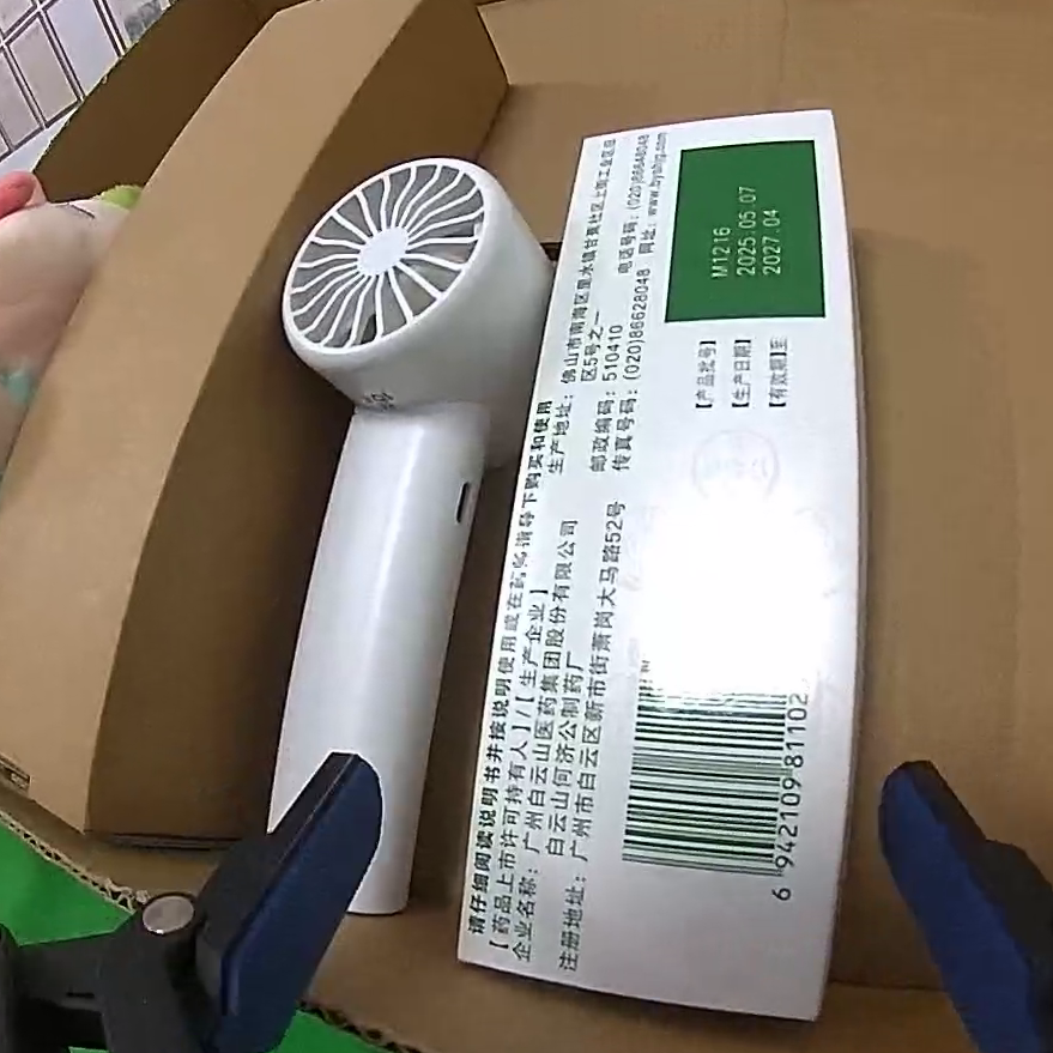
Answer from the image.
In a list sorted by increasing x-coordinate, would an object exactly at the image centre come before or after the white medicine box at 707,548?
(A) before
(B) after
A
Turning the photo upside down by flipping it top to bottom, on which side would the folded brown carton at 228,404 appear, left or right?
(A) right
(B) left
B
